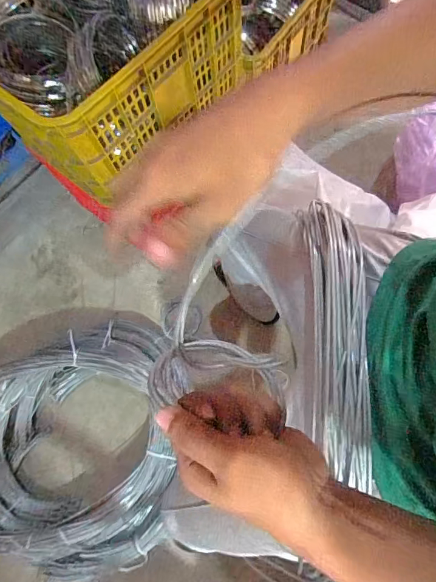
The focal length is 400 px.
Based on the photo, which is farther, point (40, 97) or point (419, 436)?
point (40, 97)

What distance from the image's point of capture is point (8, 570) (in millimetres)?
1137

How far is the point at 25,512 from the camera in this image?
108.1 cm

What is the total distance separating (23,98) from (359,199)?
843mm

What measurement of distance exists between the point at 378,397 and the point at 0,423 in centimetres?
104.5

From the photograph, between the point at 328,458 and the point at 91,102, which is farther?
the point at 91,102

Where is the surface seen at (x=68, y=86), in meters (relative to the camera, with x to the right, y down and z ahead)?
(-0.280, -0.391, 0.747)

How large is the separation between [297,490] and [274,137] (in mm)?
1175

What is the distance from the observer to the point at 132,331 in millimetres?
1178

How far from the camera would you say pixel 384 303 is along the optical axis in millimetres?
469

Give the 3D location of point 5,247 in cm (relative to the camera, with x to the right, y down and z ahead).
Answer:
(-69.6, -15.0, 136.4)

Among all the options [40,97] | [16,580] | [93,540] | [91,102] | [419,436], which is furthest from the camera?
[16,580]

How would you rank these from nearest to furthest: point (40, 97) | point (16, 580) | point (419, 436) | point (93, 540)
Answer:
point (419, 436), point (40, 97), point (93, 540), point (16, 580)

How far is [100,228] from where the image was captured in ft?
4.497

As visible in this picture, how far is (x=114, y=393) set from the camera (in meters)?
1.205

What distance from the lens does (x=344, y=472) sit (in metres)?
0.420

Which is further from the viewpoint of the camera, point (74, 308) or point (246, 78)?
point (74, 308)

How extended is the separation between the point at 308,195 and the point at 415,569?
35.67 inches

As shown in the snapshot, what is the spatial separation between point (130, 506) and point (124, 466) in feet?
0.427

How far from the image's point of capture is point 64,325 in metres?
1.258

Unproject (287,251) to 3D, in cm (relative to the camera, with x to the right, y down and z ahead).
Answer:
(10.7, -6.2, 58.9)

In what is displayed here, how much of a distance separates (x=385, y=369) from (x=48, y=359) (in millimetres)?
893

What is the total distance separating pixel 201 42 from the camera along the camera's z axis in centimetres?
78.9
